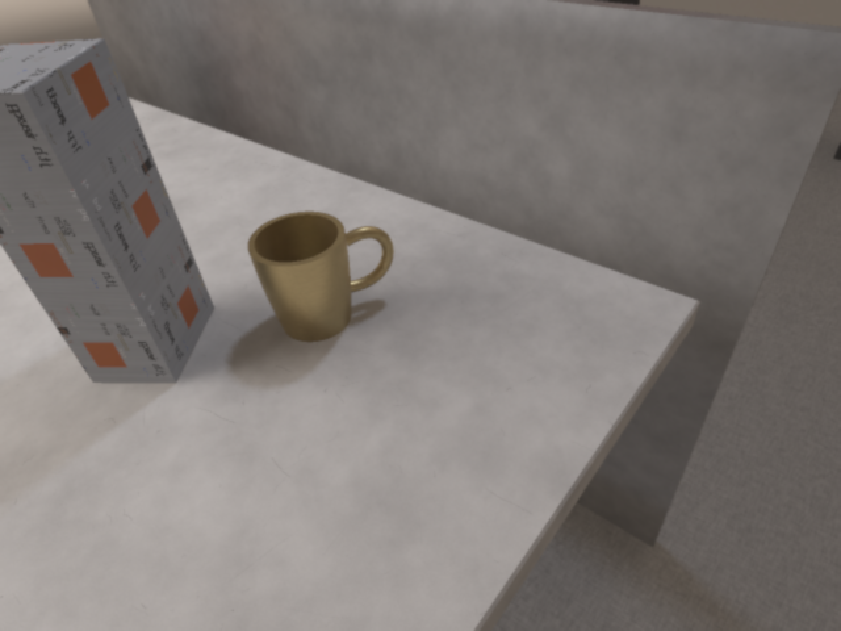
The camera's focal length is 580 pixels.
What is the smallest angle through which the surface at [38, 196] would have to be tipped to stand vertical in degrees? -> 0
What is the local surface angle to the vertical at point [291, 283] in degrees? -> 3
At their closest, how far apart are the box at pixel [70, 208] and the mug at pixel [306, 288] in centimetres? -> 5.8
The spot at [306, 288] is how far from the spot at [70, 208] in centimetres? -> 15.3
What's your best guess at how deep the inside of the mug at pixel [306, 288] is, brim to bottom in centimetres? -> 7.8
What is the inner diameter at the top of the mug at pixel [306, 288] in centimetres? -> 6.3
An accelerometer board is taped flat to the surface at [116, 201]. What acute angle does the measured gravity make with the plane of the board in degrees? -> 0
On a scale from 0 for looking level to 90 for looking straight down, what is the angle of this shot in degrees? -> 41
